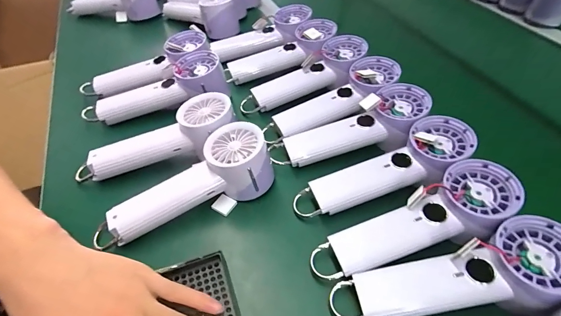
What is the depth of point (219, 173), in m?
0.307
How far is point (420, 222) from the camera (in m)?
0.284
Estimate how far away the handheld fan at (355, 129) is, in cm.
39.0
